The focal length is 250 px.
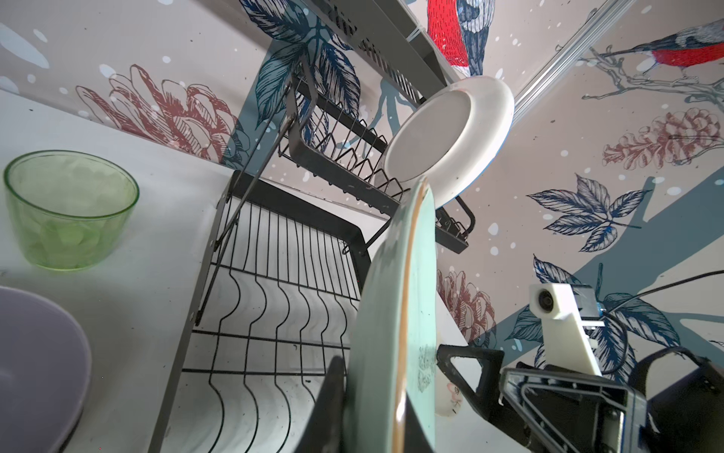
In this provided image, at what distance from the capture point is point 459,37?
0.582 meters

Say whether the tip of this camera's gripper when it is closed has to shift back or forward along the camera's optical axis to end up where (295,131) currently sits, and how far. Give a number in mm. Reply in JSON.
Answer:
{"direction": "forward", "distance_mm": 130}

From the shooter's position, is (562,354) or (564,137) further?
(564,137)

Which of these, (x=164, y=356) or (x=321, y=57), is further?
(x=321, y=57)

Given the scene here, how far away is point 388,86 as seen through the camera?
0.603m

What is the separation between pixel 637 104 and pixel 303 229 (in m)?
0.795

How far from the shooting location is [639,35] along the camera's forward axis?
0.603 m

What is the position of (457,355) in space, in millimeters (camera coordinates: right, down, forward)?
(103, 134, 271)

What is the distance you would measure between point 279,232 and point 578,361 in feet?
1.439

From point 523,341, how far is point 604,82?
2.106 feet

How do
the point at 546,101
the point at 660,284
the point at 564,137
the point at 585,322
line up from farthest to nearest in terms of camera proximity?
the point at 546,101, the point at 564,137, the point at 660,284, the point at 585,322

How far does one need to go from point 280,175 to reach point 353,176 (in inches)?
17.94

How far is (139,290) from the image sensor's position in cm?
28.8

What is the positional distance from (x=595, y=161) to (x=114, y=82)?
3.238ft

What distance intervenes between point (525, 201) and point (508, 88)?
532 mm

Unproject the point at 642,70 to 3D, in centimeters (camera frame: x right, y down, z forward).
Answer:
(65.1, -32.3, 58.5)

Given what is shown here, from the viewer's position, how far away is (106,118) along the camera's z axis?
0.429 metres

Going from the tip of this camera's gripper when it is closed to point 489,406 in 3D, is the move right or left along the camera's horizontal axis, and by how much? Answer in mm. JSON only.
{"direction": "right", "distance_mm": 133}

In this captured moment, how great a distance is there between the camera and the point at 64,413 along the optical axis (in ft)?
0.467

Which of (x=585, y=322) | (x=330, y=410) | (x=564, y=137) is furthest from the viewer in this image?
(x=564, y=137)

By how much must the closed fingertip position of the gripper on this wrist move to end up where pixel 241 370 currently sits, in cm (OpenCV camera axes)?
(-13.6, 11.0, 19.9)

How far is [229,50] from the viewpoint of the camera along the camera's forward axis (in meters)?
0.441

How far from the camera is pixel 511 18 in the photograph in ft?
1.955

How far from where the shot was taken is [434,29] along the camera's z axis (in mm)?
549

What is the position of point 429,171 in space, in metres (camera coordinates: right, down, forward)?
(0.078, -0.052, 0.289)

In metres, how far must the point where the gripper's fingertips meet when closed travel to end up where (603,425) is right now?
0.196

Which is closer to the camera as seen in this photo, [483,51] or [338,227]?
[338,227]
